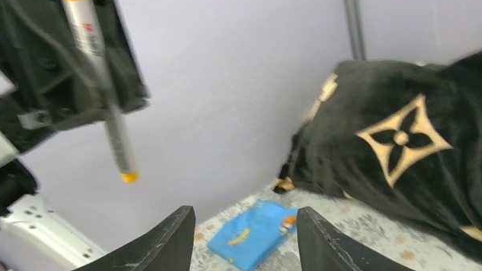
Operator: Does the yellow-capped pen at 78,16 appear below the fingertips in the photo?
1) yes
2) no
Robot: 2) no
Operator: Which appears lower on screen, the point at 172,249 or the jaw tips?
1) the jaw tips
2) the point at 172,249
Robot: 2) the point at 172,249
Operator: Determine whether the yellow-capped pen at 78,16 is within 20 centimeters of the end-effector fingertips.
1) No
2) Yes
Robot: 2) Yes
